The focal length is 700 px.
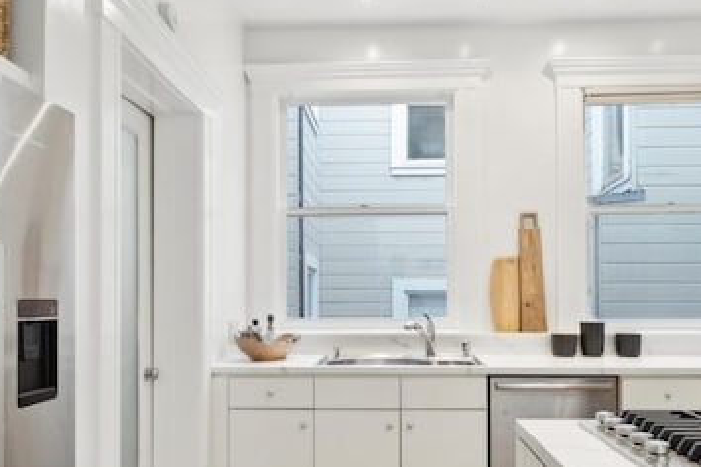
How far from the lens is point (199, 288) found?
3.03m

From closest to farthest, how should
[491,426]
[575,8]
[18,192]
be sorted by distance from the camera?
[18,192]
[491,426]
[575,8]

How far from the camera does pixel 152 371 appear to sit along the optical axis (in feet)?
9.83

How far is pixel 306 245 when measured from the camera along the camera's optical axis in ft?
12.9

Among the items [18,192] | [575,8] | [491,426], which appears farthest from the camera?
[575,8]

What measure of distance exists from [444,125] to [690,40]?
1381 mm

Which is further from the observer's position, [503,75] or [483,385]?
[503,75]

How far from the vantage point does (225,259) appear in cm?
343

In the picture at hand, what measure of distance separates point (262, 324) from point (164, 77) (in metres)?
1.57

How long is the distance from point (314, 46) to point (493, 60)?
0.97 m

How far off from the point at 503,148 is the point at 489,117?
0.18 metres

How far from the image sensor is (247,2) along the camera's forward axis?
3713 mm

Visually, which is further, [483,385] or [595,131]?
[595,131]

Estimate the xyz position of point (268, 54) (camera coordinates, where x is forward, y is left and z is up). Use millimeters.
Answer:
(3957, 429, 956)

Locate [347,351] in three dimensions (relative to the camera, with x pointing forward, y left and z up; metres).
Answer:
(3.73, 0.01, -0.64)

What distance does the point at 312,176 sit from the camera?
157 inches

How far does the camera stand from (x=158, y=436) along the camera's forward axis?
300 cm

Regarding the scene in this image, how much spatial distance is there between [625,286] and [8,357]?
3.19 m

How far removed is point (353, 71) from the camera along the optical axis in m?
3.86

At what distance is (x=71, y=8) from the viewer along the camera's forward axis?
196 centimetres

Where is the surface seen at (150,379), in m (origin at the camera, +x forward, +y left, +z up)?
(3.00, 0.84, -0.62)

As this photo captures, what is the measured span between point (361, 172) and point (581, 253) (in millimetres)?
1285

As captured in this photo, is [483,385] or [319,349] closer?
[483,385]
